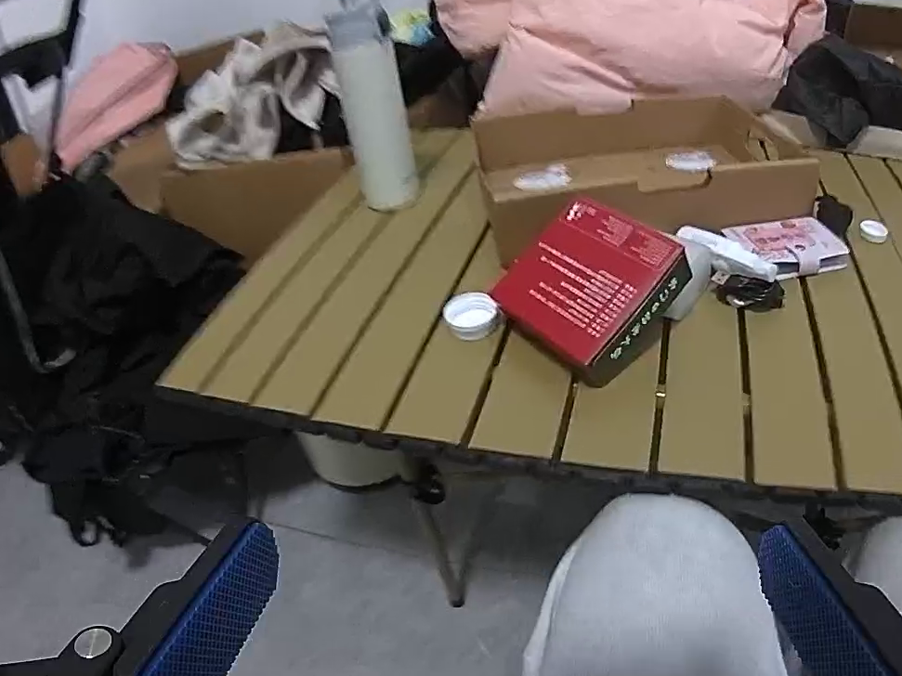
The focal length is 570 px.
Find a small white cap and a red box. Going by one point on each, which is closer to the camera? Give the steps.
Small white cap: at (874, 232), depth ≈ 46.1 cm
Red box: at (594, 283), depth ≈ 36.7 cm
Comparison: 36.7 < 46.1
Answer: red box
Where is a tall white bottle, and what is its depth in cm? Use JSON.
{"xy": [376, 113], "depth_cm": 51.4}
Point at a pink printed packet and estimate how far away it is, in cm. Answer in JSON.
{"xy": [785, 236], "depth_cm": 45.3}
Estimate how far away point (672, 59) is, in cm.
59.2
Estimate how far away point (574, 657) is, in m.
0.239
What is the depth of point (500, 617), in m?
0.728
